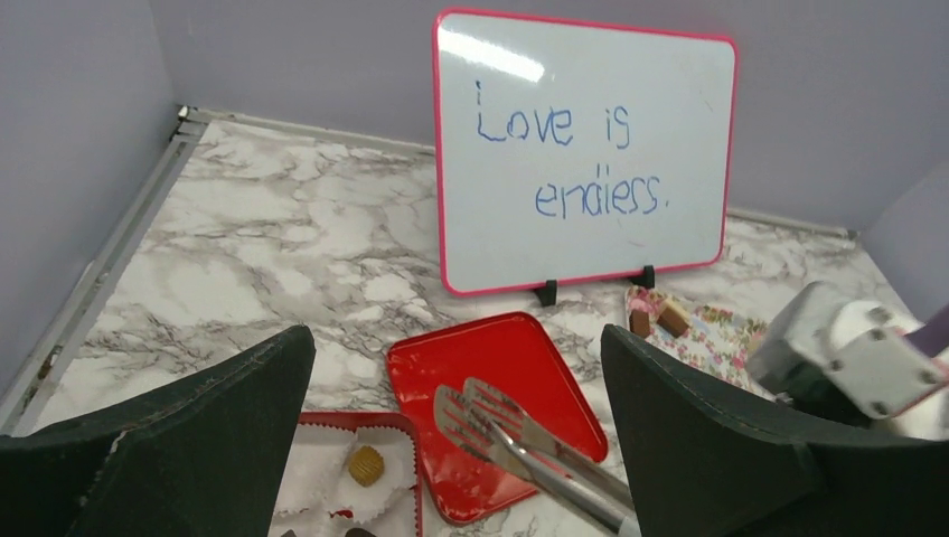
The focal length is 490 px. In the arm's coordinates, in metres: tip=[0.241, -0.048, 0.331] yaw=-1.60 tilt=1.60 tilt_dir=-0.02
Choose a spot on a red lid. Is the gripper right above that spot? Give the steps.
Red lid: pixel (499, 349)
Where the gripper would land: below the image
Gap right in the image ≈ 0.113 m
Gap up in the image ≈ 0.206 m
Image right, in the arm's axes = (cos(yaw), sin(yaw)) = (cos(-1.60), sin(-1.60)) = (-0.029, -1.000)
Image up, in the arm's axes = (-sin(yaw), cos(yaw)) = (1.000, -0.029)
Move = gap right × image right + gap up × image up = 0.113 × (-0.029, -1.000) + 0.206 × (1.000, -0.029) = (0.203, -0.119) m
Target = tip + move = (0.241, -0.048) + (0.203, -0.119) = (0.444, -0.167) m
Distance to move = √(0.203² + (-0.119)²) = 0.235 m
Lined up (within 0.02 m)? 0.235 ≥ 0.02, so no
